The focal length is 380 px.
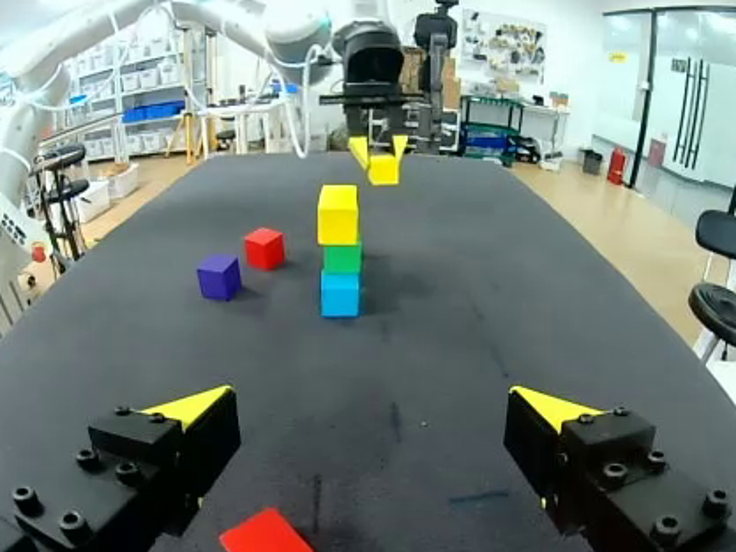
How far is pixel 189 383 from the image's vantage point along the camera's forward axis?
0.23 m

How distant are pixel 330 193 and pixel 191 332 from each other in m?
0.17

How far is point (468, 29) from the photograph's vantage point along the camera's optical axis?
3.80 metres

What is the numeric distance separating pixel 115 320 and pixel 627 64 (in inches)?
217.46

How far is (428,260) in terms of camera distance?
0.40m

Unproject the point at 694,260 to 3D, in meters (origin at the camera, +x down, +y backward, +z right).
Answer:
(-0.098, -2.163, 2.643)

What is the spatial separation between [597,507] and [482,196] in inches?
23.10

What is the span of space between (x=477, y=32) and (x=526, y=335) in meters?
4.88

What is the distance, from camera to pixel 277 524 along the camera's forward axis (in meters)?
0.13

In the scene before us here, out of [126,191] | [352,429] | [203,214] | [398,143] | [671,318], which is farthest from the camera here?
[126,191]

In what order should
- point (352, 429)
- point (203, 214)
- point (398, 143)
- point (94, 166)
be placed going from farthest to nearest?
point (94, 166) → point (203, 214) → point (398, 143) → point (352, 429)

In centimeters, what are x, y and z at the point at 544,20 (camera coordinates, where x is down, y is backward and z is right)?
(-338.6, -366.4, 230.9)

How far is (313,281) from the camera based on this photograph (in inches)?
14.01

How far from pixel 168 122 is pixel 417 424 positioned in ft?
16.64

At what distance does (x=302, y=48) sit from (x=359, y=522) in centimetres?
55.0

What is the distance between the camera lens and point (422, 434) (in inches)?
8.29

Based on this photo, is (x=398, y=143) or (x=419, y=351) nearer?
(x=419, y=351)

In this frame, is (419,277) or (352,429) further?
(419,277)

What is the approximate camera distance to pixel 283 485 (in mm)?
177

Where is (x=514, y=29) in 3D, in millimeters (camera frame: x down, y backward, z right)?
(-3190, -3768, 1866)

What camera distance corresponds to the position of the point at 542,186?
342.3 cm

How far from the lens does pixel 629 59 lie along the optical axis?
3.33 metres

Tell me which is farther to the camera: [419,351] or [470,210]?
[470,210]
